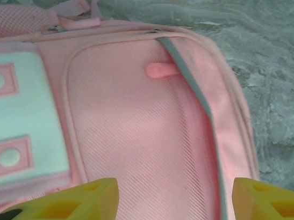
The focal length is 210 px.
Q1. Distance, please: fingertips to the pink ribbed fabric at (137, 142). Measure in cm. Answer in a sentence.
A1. The gap is 9.6 cm.

